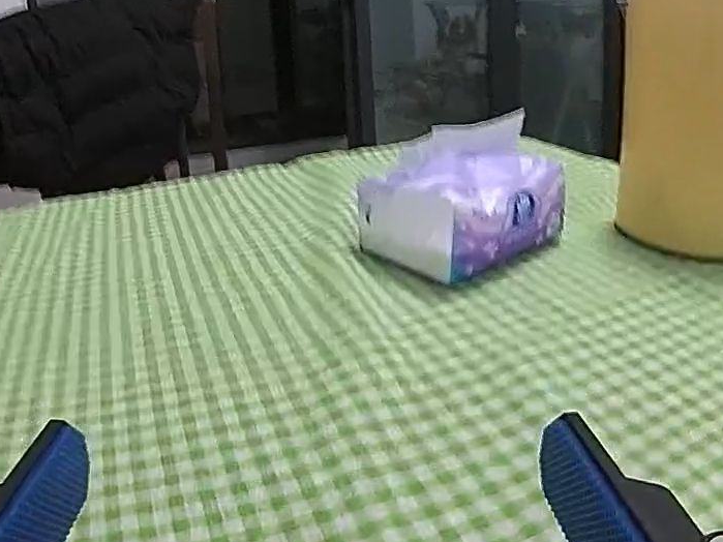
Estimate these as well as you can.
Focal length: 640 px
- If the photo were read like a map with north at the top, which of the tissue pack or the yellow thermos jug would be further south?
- The tissue pack.
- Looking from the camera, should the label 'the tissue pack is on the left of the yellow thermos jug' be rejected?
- No.
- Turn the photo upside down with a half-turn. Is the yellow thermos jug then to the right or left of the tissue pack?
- Left.
